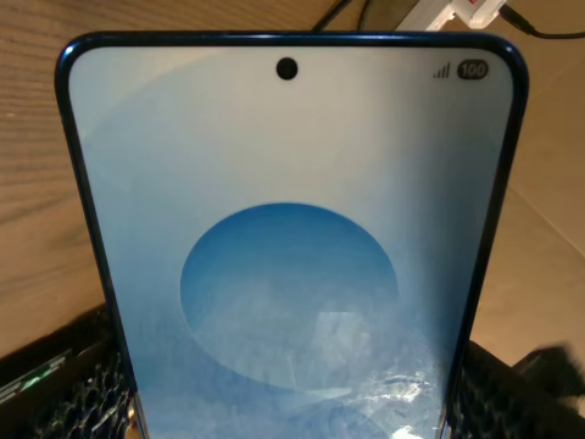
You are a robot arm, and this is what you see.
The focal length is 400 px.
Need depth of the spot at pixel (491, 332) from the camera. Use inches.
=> approximately 33.3 inches
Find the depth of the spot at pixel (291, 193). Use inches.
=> approximately 2.7 inches
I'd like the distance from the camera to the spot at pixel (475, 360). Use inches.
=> approximately 3.2 inches
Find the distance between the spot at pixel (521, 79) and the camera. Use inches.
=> approximately 2.4 inches
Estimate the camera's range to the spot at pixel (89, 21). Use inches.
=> approximately 5.5 inches
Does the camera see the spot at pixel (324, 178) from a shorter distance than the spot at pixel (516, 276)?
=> yes
